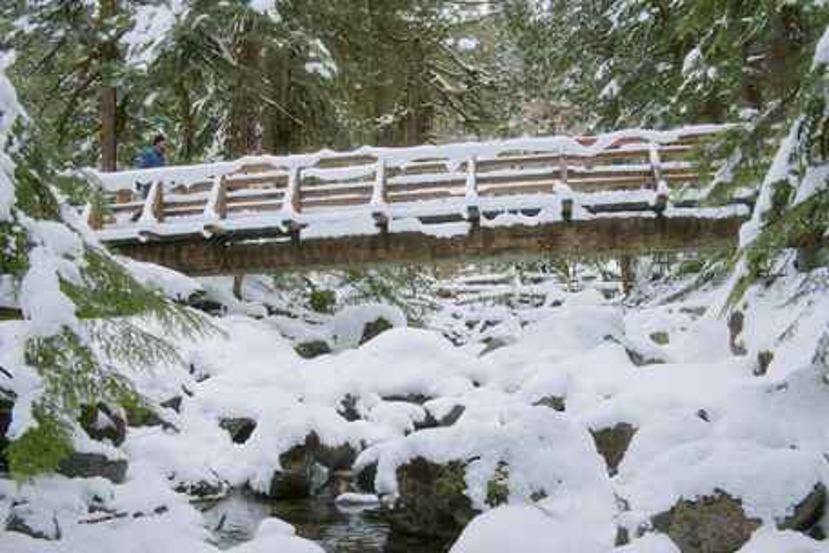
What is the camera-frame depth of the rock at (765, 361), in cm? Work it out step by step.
Edge pixels: (767, 350), (760, 375)
Physical size across the view ≈ 26.0 cm
Size in the image = √((767 − 760)² + (375 − 350)²) = 26 px
Focal length ≈ 900 px
Distance = focal length × physical size ÷ size in the image = 900 × 26.0 ÷ 26 = 900.0 cm
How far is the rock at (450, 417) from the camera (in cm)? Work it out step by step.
Edge pixels: (441, 426), (463, 406)
Physical size across the view ≈ 34.8 cm
Size in the image = √((463 − 441)² + (426 − 406)²) = 30 px
Distance = focal length × physical size ÷ size in the image = 900 × 34.8 ÷ 30 = 1044.0 cm
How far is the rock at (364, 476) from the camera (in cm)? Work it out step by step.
Edge pixels: (370, 464), (370, 492)
Physical size across the view ≈ 30.3 cm
Size in the image = 492 − 464 = 28 px
Distance = focal length × physical size ÷ size in the image = 900 × 30.3 ÷ 28 = 973.9 cm
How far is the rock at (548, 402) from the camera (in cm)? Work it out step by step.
Edge pixels: (534, 402), (565, 408)
Physical size across the view ≈ 36.4 cm
Size in the image = √((565 − 534)² + (408 − 402)²) = 32 px
Distance = focal length × physical size ÷ size in the image = 900 × 36.4 ÷ 32 = 1023.8 cm
